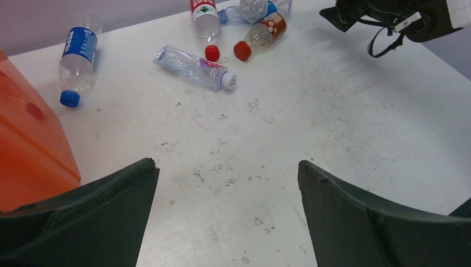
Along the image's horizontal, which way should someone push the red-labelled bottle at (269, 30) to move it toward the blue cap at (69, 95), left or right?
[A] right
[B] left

B

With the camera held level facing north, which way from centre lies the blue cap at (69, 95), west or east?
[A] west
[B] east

A

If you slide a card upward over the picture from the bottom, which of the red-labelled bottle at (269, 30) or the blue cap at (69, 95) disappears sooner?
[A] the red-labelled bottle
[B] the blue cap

B

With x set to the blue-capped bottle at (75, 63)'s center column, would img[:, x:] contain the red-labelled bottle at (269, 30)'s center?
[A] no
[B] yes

B

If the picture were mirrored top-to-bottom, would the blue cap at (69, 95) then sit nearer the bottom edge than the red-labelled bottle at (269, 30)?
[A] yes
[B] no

B

